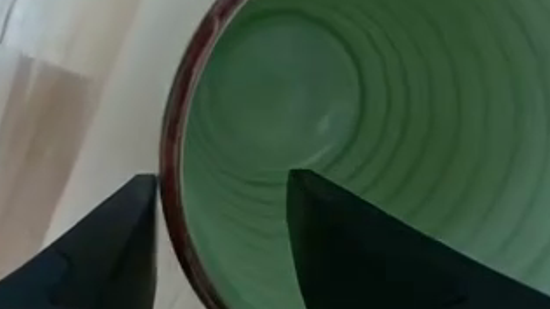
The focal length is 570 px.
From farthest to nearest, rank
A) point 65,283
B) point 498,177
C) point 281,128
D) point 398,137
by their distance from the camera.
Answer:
point 281,128, point 398,137, point 498,177, point 65,283

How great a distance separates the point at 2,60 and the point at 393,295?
154 mm

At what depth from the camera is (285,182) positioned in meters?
0.20

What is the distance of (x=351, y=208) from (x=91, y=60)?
0.12 metres

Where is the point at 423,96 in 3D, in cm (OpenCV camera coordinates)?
(3.9, -1.6, 16.2)

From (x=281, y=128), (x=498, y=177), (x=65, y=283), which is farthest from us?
(x=281, y=128)

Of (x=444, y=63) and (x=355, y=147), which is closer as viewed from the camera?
(x=444, y=63)

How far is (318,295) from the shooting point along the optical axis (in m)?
0.10

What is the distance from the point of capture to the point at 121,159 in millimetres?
192

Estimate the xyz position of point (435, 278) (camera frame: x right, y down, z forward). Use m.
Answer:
(0.018, 0.014, 0.070)

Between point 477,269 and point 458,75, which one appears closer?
point 477,269

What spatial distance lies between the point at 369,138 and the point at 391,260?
114 millimetres

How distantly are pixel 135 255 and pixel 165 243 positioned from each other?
131 millimetres

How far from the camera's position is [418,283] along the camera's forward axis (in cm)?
6.9

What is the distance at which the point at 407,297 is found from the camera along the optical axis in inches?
2.70

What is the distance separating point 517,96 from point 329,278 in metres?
0.07

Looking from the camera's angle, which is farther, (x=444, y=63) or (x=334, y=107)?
(x=334, y=107)

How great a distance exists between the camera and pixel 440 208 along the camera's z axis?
153 millimetres

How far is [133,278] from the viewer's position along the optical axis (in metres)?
0.07

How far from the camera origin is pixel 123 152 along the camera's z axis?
0.19m

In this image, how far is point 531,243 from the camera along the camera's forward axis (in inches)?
5.13

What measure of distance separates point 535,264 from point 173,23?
0.12 m

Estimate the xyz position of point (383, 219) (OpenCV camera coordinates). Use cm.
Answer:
(1.5, 0.9, 8.8)
